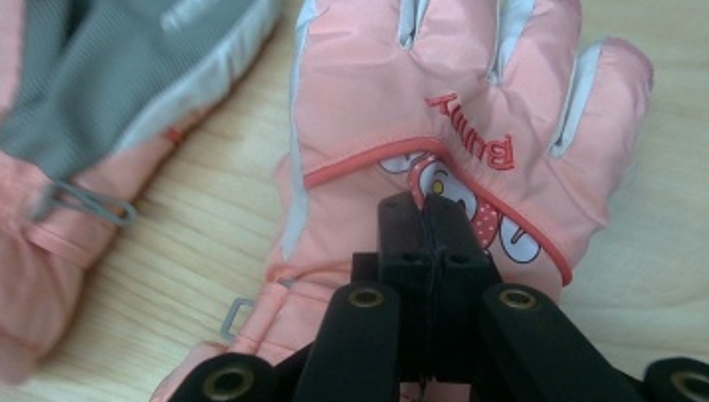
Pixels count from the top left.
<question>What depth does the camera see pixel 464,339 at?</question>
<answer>7.8cm</answer>
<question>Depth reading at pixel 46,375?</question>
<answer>15.8cm</answer>
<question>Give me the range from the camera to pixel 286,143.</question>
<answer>18.2cm</answer>
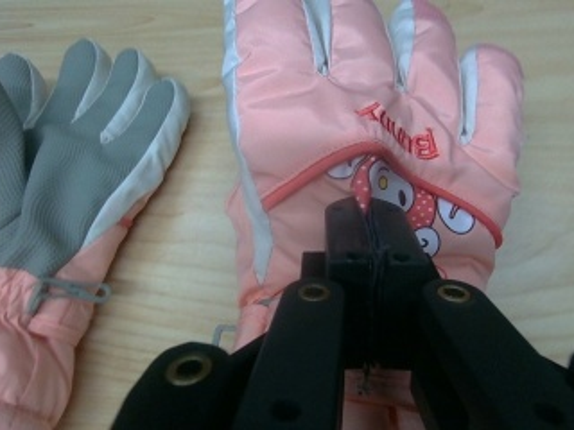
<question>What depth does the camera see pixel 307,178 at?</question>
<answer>11.1cm</answer>
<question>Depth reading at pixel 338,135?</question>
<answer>11.0cm</answer>
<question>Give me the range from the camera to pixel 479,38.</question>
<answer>23.0cm</answer>
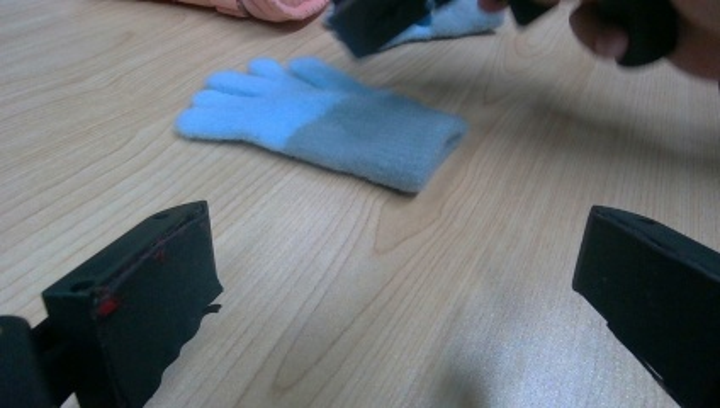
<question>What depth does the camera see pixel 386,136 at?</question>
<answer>16.7cm</answer>
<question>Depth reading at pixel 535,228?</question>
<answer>15.8cm</answer>
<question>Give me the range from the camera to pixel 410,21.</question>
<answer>15.4cm</answer>
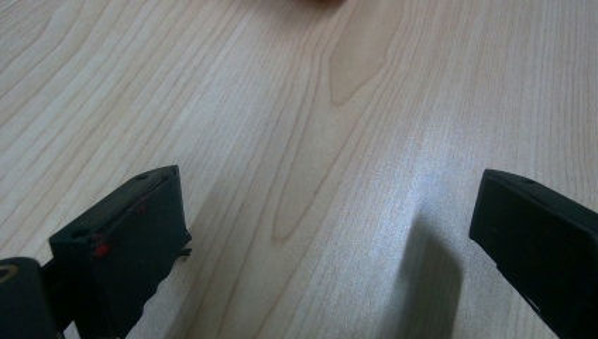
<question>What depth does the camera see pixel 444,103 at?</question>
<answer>12.8cm</answer>
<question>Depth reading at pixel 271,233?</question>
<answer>10.2cm</answer>
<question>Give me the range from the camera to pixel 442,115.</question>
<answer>12.6cm</answer>
